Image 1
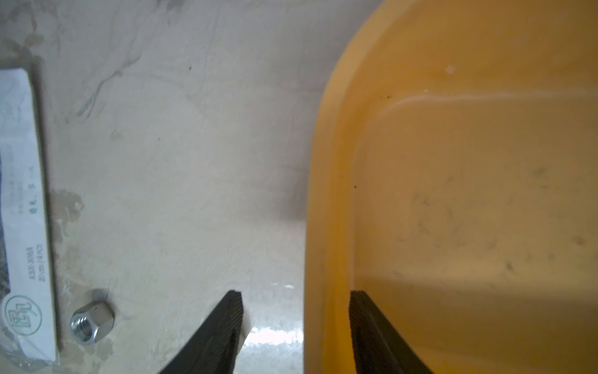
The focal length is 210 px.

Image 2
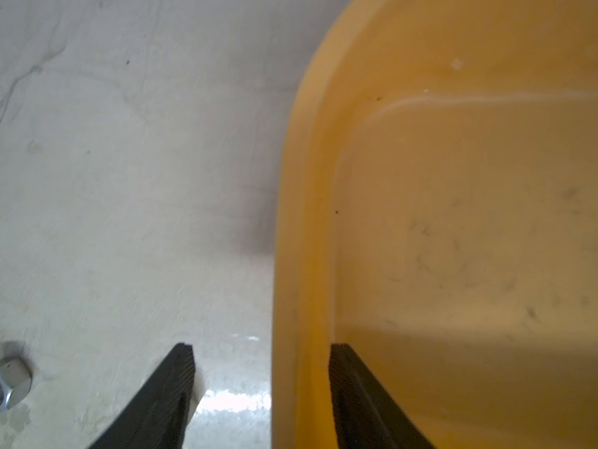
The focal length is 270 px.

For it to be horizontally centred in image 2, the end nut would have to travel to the right.
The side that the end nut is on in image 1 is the left.
